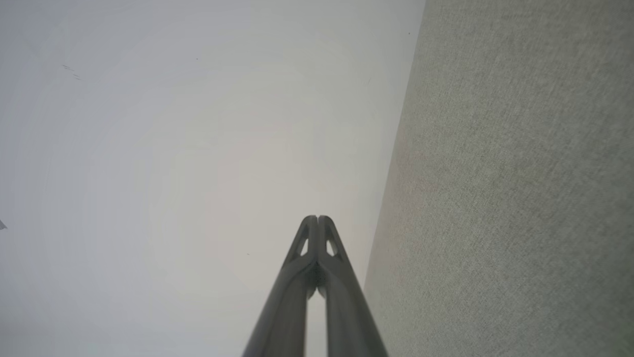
Quick one: the spot at pixel 477,348 or the spot at pixel 397,279, which is farther out from the camera? -> The spot at pixel 397,279
How far does the spot at pixel 266,40 sit from the spot at pixel 397,279? A rough figure will do. -> 463 millimeters
I want to know how far the spot at pixel 320,53 is from the spot at pixel 502,20. A rough figure will do. -> 373 millimeters
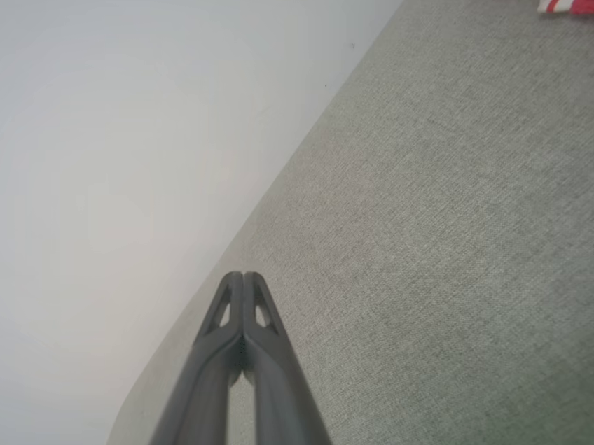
Quick one: the spot at pixel 538,417 or the spot at pixel 294,217, which is farther out from the camera? -> The spot at pixel 294,217
How far does the spot at pixel 310,212 sit from the spot at pixel 419,420? A rough figure will do. -> 174 millimeters
I want to know how far the spot at pixel 578,234 is from the spot at pixel 294,217. A rough figure will do. -> 206 millimeters
